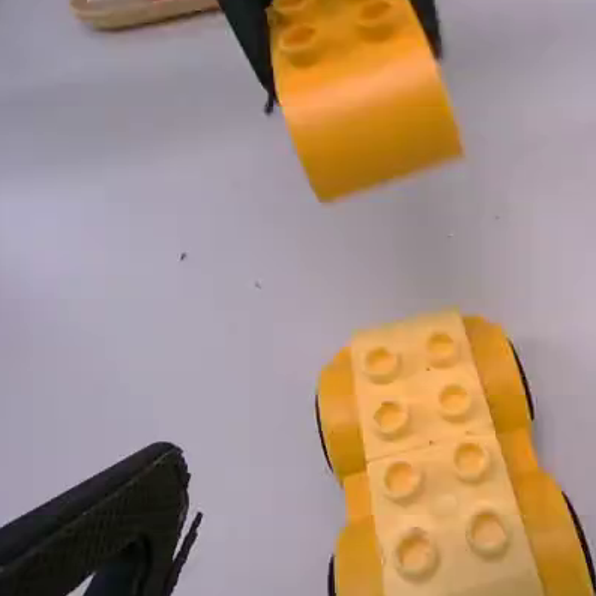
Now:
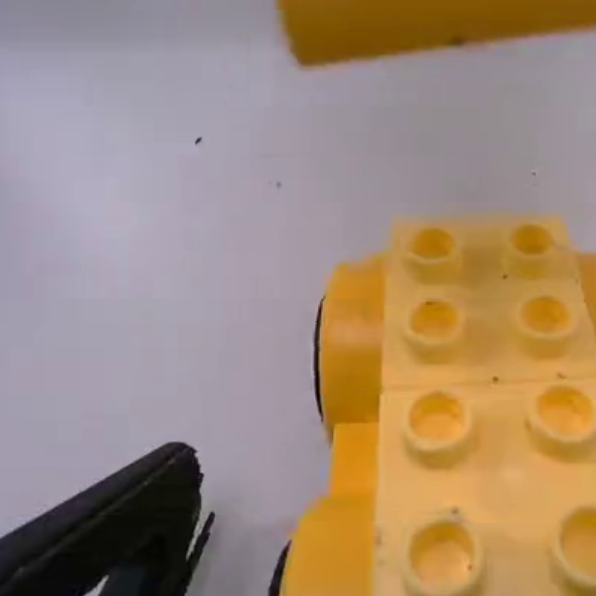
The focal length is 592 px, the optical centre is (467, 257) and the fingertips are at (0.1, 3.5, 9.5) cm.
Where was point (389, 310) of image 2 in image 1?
[360, 407]
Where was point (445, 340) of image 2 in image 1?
[396, 426]
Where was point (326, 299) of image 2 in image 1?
[319, 394]
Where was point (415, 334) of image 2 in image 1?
[378, 425]
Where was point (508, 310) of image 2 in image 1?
[431, 397]
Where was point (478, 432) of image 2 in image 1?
[423, 480]
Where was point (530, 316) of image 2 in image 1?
[444, 400]
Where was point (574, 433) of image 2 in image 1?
[475, 469]
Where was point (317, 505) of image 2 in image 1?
[343, 531]
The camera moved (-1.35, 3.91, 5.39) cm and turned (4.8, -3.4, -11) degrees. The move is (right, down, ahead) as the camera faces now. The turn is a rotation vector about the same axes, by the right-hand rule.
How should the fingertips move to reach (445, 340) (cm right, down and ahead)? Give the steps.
In image 1: (396, 426)
Lens distortion: small
With the camera's turn undone = (396, 426) rotated by (-4.8, 3.4, 11) degrees = (394, 466)
Disparity in y = 466 − 340 = 126 px
Pixels from centre = 466 − 257 = 209 px
Depth = (focal length × move down − pixels from centre × move ahead) ÷ disparity = (592 × 3.91 − 209 × 5.39) ÷ 126 = (2314.72 − 1126.51) ÷ 126 = 1188.21 ÷ 126 = 9.4 cm
Right of the camera = (x − centre x) × depth ÷ focal length = (445 − 467) × 9.4 ÷ 592 = -0.3 cm
Down from the camera = (y − centre y) × depth ÷ focal length = (340 − 257) × 9.4 ÷ 592 = 1.3 cm
Offset = (right, down, depth) − fingertips = (-0.3, 1.3, 9.4) − (0.1, 3.5, 9.5) = (-0.4, -2.2, -0.1) cm
Between the fingers? no
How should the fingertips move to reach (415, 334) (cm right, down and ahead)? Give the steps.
In image 1: (378, 425)
Lens distortion: small
With the camera's turn undone = (378, 425) rotated by (-4.8, 3.4, 11) degrees = (376, 461)
Disparity in y = 461 − 334 = 127 px
Pixels from centre = 461 − 257 = 204 px
Depth = (focal length × move down − pixels from centre × move ahead) ÷ disparity = (592 × 3.91 − 204 × 5.39) ÷ 127 = (2314.72 − 1099.56) ÷ 127 = 1215.16 ÷ 127 = 9.6 cm
Right of the camera = (x − centre x) × depth ÷ focal length = (415 − 467) × 9.6 ÷ 592 = -0.8 cm
Down from the camera = (y − centre y) × depth ÷ focal length = (334 − 257) × 9.6 ÷ 592 = 1.2 cm
Offset = (right, down, depth) − fingertips = (-0.8, 1.2, 9.6) − (0.1, 3.5, 9.5) = (-0.9, -2.3, 0.1) cm
Between the fingers? no
